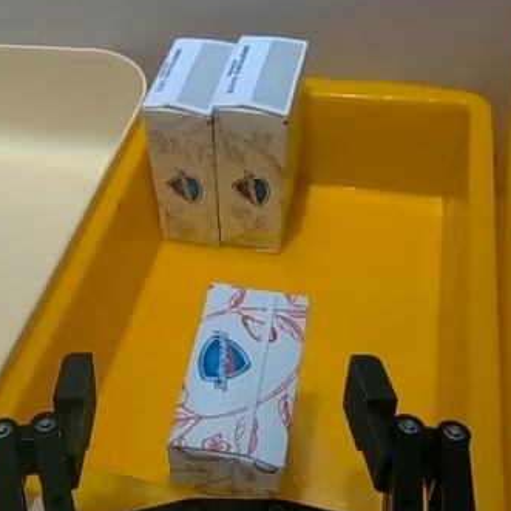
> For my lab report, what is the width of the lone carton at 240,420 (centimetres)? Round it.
3 centimetres
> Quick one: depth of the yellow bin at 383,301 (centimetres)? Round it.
32 centimetres
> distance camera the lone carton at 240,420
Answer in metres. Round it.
0.18 metres
